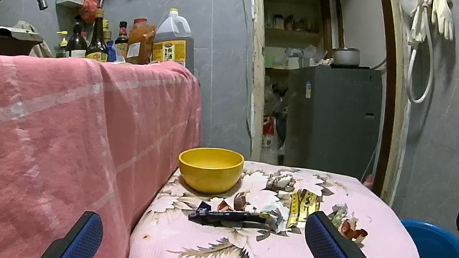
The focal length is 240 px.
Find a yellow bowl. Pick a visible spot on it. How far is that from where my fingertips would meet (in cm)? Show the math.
Where the fingertips would meet: pixel (201, 207), depth ≈ 13.1 cm
Yellow bowl: pixel (210, 170), depth ≈ 44.5 cm
Forward = object depth − fingertip depth = 44.5 − 13.1 = 31.4 cm
Right of the fingertips ≈ 1.6 cm
Down from the fingertips ≈ 1.1 cm
Straight-line distance = √(forward² + right² + down²) = √(31.4² + 1.6² + 1.1²) = 31.5 cm
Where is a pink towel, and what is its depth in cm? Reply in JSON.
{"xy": [0, 150], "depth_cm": 9.8}
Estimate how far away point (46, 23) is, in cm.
66.2
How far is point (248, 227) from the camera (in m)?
0.355
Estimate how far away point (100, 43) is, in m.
0.720
